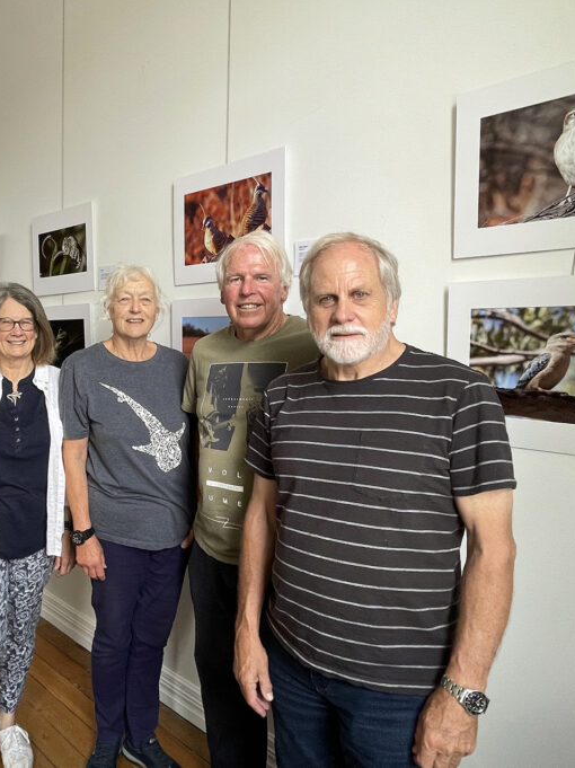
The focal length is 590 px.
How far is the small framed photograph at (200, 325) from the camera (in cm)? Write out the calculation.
Edge pixels: (170, 324), (229, 324)
Physical size ~ 25.2 cm
Apparent size = 229 - 170 = 59 px
Distance from the camera = focal length * physical size / apparent size = 590 * 25.2 / 59 = 252.0 cm
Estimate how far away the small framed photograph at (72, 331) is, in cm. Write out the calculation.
Edge pixels: (62, 305), (62, 366)
Physical size ~ 34.2 cm
Apparent size = 366 - 305 = 61 px
Distance from the camera = focal length * physical size / apparent size = 590 * 34.2 / 61 = 330.8 cm
